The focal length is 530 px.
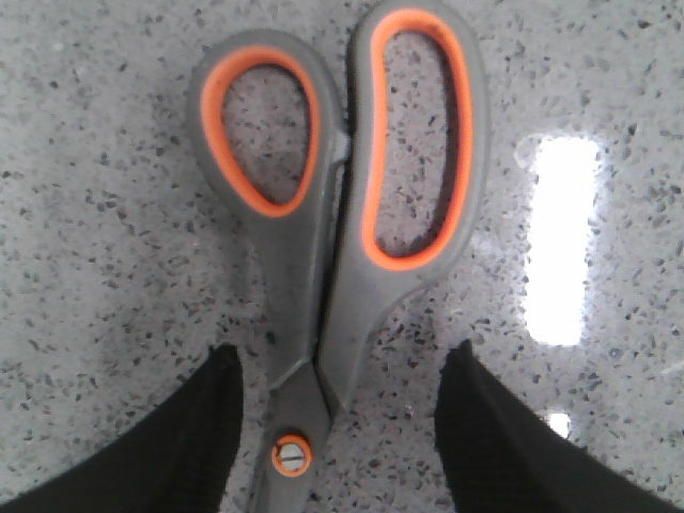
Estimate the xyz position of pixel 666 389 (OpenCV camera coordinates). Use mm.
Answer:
(80, 38, 132)

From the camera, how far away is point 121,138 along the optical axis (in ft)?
0.478

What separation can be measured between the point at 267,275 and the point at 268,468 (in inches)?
1.98

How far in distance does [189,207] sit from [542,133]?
95 mm

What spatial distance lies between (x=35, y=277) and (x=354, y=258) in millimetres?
92

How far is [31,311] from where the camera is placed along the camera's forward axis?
0.493ft

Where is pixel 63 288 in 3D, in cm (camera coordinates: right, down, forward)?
(-7.8, 1.5, 14.9)

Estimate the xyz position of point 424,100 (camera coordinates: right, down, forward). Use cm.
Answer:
(2.1, -3.5, 13.6)

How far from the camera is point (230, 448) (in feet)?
0.336

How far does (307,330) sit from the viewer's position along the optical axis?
0.432 feet

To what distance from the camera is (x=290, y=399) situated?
0.440ft

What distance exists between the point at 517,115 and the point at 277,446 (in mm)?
103

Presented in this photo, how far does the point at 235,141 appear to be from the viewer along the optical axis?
142mm

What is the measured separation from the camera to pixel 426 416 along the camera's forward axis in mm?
139

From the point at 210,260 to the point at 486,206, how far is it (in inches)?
2.96

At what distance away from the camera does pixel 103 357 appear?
148 millimetres

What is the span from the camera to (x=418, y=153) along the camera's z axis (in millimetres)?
137

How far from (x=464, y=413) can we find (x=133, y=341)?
9.5cm
